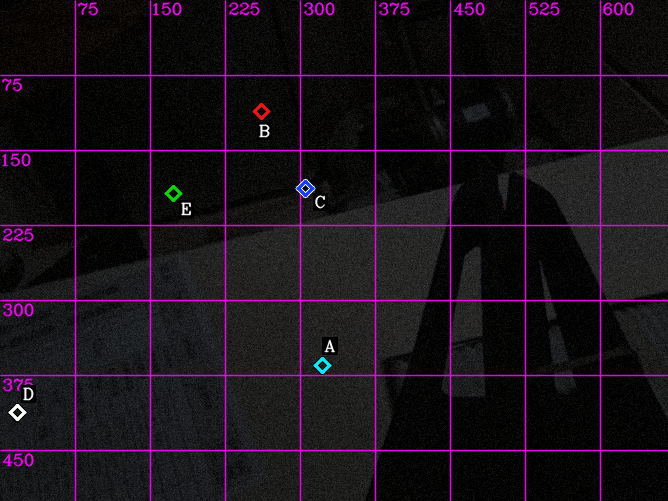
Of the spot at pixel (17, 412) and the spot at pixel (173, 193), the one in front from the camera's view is the spot at pixel (17, 412).
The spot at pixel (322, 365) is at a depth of 0.43 m.
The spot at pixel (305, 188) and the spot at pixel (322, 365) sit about 1.58 m from each other.
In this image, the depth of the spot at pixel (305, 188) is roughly 1.99 m.
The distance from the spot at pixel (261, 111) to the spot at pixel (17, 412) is 1.45 m.
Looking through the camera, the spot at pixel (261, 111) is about 1.81 m away.
